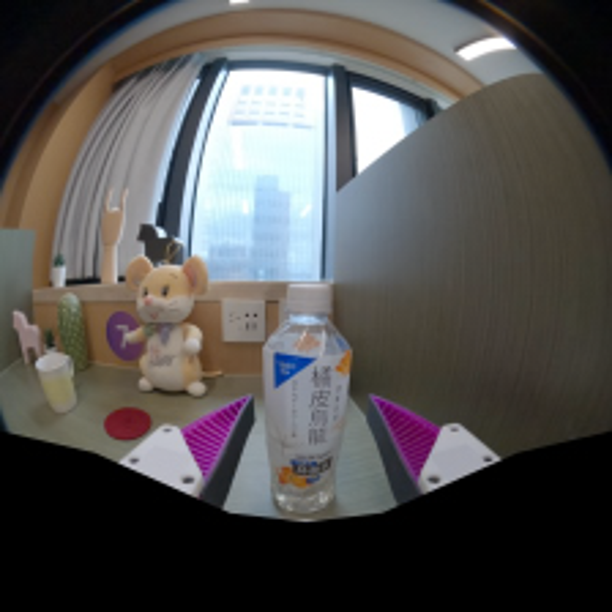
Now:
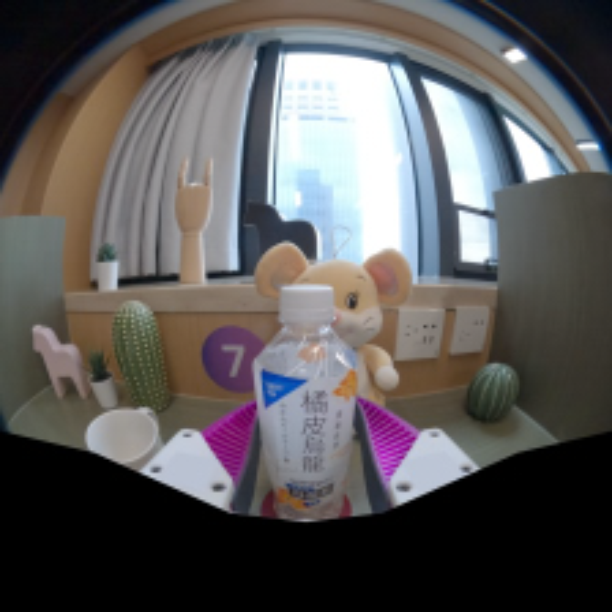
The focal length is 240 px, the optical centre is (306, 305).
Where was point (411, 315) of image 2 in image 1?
[232, 305]
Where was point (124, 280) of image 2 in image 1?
[70, 280]
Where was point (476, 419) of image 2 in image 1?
hidden
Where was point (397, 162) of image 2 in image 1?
[309, 173]
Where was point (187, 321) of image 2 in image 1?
[98, 308]
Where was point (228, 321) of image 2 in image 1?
[118, 307]
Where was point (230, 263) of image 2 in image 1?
hidden
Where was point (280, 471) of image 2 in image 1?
moved
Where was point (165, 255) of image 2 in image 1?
[100, 261]
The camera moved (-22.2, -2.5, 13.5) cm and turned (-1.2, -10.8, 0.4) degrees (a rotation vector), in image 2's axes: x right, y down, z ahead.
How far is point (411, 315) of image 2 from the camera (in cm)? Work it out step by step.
Match in image 1: (232, 305)
Lens distortion: too large to triangulate
Depth by eye ≈ 35.2 cm
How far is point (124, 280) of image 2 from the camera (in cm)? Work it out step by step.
Match in image 1: (70, 280)
Lens distortion: too large to triangulate
Depth by eye ≈ 60.0 cm
